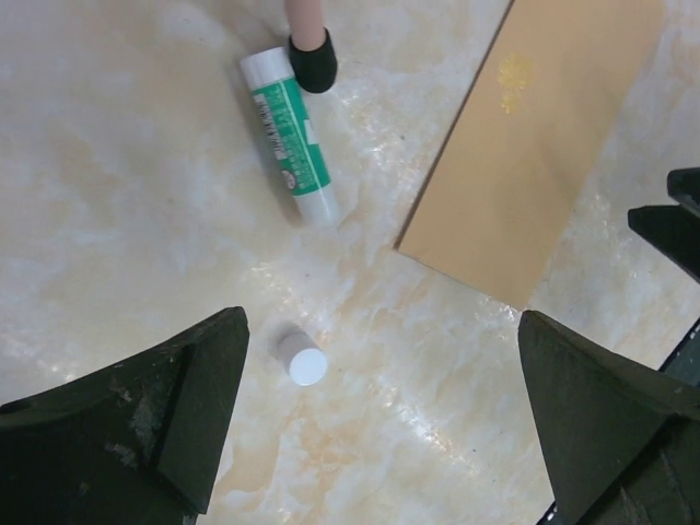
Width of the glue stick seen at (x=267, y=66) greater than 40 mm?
nope
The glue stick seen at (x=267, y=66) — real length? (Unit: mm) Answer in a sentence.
The real-world length of the glue stick seen at (x=267, y=66) comes to approximately 76 mm.
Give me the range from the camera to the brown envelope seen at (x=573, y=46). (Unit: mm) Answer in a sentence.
Relative to the camera, the brown envelope seen at (x=573, y=46) sits at a depth of 280 mm.
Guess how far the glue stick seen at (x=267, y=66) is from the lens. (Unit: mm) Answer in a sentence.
The camera's distance to the glue stick seen at (x=267, y=66) comes out to 189 mm.
